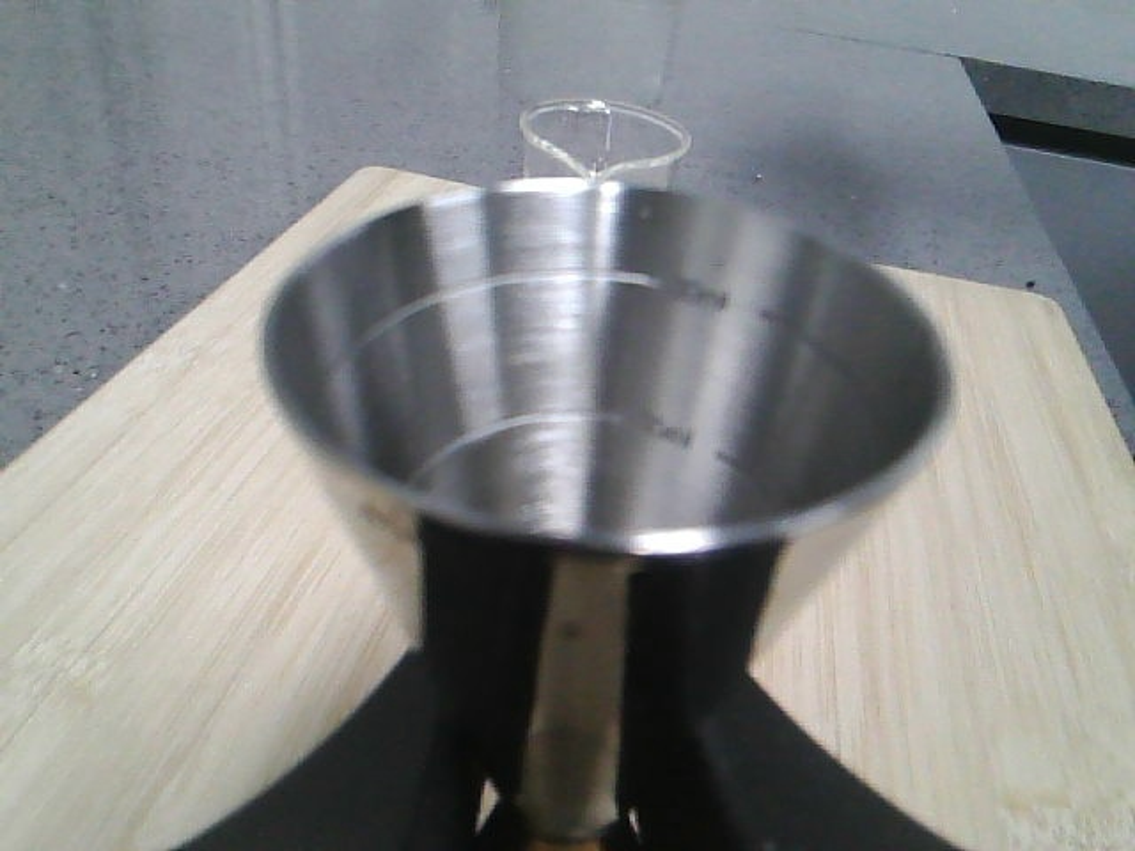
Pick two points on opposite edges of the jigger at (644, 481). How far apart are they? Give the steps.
Actual size ≈ 4.6 cm
Edge pixels: (390, 600), (939, 343)
Size in the image = sqrt((939 - 390)^2 + (600 - 343)^2) = 606 px
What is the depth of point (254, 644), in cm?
17.6
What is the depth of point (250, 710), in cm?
16.4
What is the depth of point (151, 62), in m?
0.49
